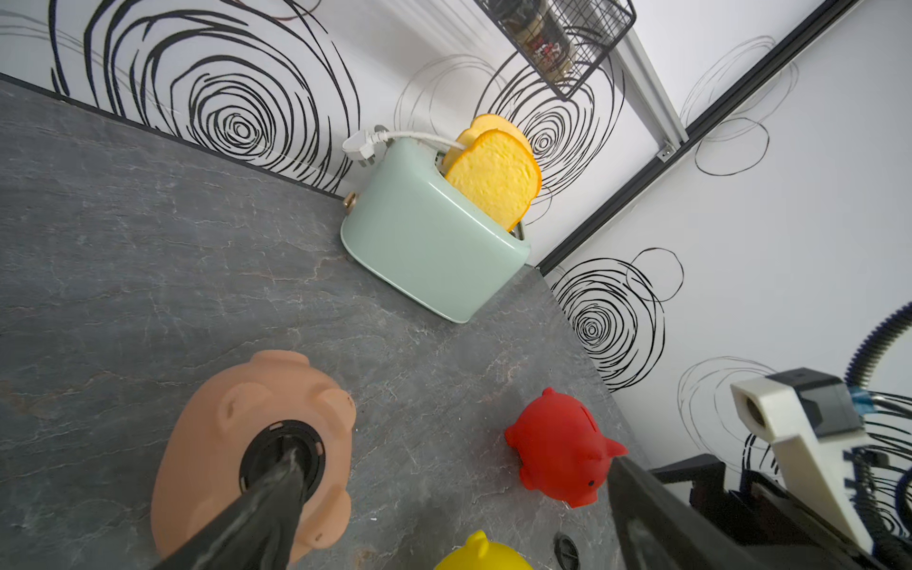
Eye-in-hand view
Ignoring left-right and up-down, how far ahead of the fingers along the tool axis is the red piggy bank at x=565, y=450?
Something like 7.1 in.
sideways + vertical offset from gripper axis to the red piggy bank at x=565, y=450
To line the gripper up with the red piggy bank at x=565, y=450 in its own frame, it should move 5.0 in right and 8.9 in down.
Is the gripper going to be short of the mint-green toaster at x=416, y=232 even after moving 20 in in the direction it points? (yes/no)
no
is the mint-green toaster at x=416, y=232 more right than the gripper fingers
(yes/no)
no
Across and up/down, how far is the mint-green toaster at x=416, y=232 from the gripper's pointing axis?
It's 1.8 in left and 1.3 in down in the gripper's frame.
